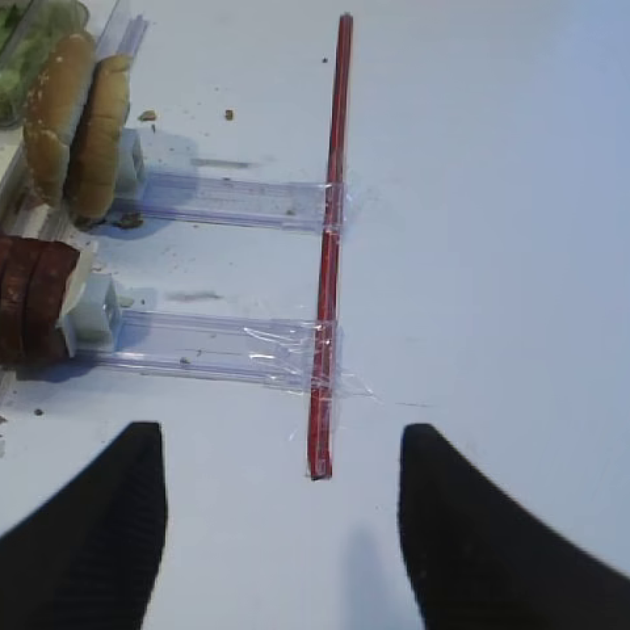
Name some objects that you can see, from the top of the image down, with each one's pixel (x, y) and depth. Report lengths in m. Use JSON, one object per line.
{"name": "white plastic block", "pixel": [131, 173], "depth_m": 0.379}
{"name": "white plastic block", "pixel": [96, 319], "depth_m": 0.308}
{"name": "brown burger patty", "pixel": [42, 341], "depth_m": 0.295}
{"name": "dark red stick", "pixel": [320, 407], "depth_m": 0.320}

